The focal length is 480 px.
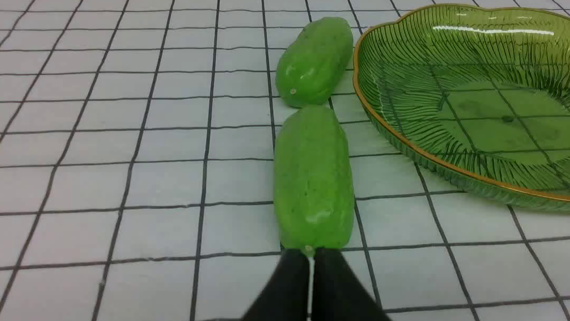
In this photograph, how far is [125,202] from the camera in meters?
0.291

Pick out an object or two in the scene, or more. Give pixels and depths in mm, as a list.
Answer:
- gold-rimmed green plate [512,123]: 362 mm
- grid-lined tabletop [163,286]: 248 mm

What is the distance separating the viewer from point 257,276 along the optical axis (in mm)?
254

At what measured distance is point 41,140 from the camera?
332mm

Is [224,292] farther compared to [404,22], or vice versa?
[404,22]

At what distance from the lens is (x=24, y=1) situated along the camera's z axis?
0.485 m

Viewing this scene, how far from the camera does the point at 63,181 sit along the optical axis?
0.303 metres

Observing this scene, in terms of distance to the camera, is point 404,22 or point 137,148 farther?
point 404,22

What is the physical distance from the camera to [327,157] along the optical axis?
266 mm

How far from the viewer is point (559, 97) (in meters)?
0.385

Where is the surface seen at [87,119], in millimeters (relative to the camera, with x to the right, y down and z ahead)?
(-141, -29, 349)

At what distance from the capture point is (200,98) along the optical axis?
0.372 metres

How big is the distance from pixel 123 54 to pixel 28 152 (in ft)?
0.425

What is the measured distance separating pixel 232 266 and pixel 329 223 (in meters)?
0.060

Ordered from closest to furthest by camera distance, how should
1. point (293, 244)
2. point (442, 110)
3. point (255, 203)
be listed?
1. point (293, 244)
2. point (255, 203)
3. point (442, 110)

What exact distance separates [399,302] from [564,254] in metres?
0.108

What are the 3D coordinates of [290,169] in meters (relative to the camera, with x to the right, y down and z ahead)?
(0.003, 0.005, 0.263)

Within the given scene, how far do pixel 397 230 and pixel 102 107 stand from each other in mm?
231
